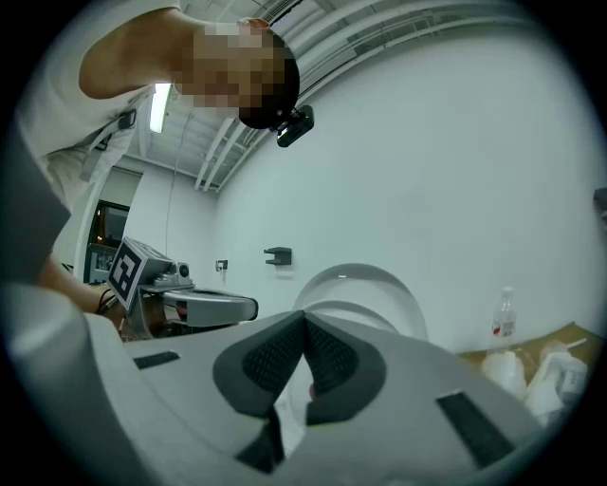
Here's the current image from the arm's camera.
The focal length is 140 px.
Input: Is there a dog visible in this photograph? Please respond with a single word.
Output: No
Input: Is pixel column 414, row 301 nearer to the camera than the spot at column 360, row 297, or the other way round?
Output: Pixel column 414, row 301
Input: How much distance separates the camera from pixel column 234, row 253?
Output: 1404 mm
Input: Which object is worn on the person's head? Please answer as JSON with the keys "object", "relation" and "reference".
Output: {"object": "black device", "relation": "on", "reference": "person's head"}
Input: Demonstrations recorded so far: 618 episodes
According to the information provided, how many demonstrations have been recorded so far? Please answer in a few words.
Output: 618 episodes
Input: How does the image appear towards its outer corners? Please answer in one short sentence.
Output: The corners are dark, with the scene fading to black around a rounded fisheye view.
